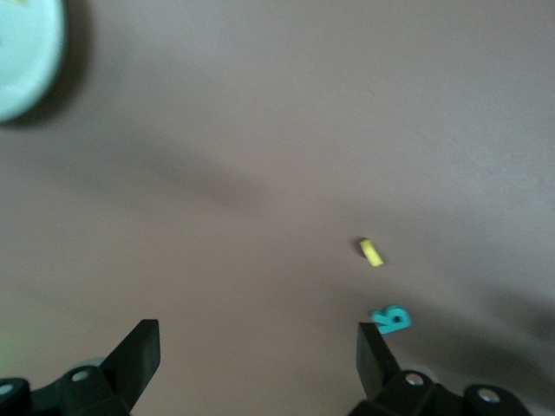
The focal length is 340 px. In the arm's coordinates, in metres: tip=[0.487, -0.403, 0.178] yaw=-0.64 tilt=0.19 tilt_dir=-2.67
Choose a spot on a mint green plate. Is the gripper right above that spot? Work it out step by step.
Mint green plate: pixel (31, 23)
Spot straight below the gripper: (285, 226)
Gap right in the image ≈ -0.224 m
Gap up in the image ≈ 0.192 m
Image right, in the arm's axes = (cos(yaw), sin(yaw)) = (cos(-0.64), sin(-0.64)) = (0.802, -0.597)
Image up, in the arm's axes = (-sin(yaw), cos(yaw)) = (0.597, 0.802)
Move = gap right × image right + gap up × image up = -0.224 × (0.802, -0.597) + 0.192 × (0.597, 0.802) = (-0.065, 0.288) m
Goal = tip + move = (0.487, -0.403) + (-0.065, 0.288) = (0.422, -0.115) m
Length of the move = √((-0.065)² + 0.288²) = 0.295 m
Lined up (within 0.02 m)? 0.295 ≥ 0.02, so no
